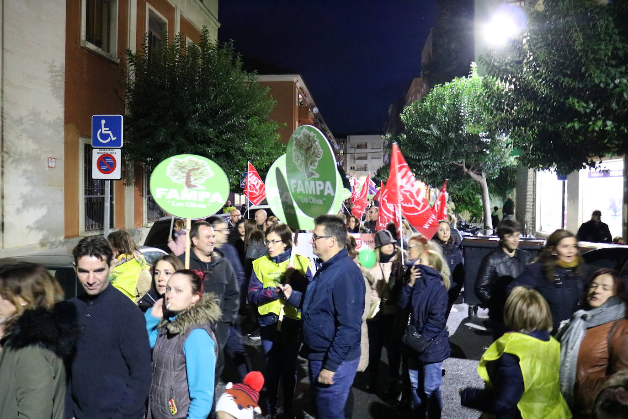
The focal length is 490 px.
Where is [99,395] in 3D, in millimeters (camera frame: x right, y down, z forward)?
(-1131, 979, 2578)

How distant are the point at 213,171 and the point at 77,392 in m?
3.03

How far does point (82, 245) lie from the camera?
2938mm

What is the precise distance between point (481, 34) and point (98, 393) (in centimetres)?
3104

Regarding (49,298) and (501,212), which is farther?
(501,212)

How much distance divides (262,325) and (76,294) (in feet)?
5.78

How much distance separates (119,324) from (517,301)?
7.81 feet

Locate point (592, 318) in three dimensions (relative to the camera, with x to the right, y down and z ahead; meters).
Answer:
(1.81, 0.70, 3.18)

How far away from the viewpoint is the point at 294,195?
4656 mm

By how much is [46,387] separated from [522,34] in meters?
11.9

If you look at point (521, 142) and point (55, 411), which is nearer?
point (55, 411)

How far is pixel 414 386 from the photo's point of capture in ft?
14.4

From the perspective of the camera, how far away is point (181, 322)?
2.80 m

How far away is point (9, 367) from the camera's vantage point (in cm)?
228

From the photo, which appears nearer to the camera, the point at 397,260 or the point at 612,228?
the point at 397,260

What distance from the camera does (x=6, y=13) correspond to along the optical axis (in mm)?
10992

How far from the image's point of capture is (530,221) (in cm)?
2277

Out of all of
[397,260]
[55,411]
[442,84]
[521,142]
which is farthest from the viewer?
[442,84]

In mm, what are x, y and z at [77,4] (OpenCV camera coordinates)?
(-6503, -5635, 13477)

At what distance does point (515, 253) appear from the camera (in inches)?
215

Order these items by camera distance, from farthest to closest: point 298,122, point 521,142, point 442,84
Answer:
point 298,122 > point 442,84 > point 521,142

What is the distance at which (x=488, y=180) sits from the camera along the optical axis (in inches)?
1064

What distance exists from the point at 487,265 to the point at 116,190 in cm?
1356
